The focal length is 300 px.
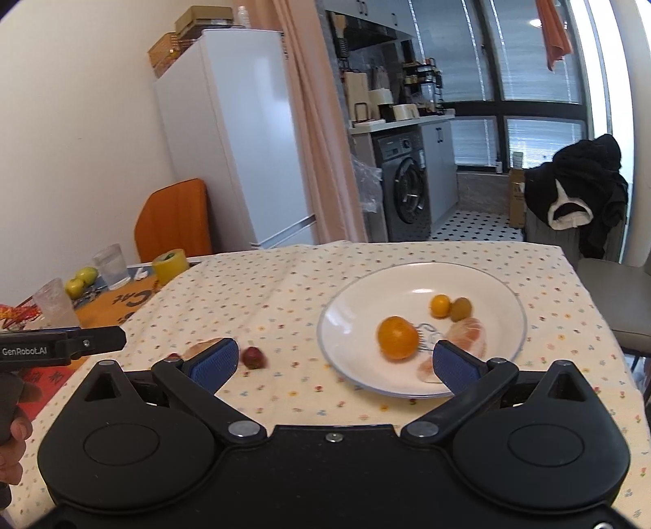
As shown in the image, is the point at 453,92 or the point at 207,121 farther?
the point at 453,92

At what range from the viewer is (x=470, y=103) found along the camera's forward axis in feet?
7.20

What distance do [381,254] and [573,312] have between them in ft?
1.04

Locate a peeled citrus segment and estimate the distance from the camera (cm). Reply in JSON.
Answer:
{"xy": [468, 336], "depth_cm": 26.0}

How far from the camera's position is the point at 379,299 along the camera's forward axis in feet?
1.17

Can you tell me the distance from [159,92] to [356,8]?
1.33 m

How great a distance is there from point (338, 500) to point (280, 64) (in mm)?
1341

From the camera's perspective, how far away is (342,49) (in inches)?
53.72

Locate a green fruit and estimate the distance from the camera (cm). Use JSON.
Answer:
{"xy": [461, 308], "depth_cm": 30.1}

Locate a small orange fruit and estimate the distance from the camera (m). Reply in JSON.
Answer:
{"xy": [440, 305], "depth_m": 0.316}

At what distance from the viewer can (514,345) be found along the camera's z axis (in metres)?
0.23

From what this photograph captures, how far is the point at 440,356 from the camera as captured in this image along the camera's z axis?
12.0cm

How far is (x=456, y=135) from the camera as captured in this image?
96.17 inches

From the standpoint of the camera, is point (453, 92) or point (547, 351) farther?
point (453, 92)

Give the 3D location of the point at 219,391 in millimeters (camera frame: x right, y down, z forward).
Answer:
(-123, 130, 288)

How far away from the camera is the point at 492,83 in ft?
6.50

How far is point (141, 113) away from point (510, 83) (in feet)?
8.64

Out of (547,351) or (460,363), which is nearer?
(460,363)

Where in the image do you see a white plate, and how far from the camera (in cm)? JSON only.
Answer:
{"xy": [501, 285], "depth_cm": 29.7}

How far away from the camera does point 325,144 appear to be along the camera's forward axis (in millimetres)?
1215

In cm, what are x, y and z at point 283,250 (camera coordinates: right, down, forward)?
(-10.2, -3.7, 60.5)
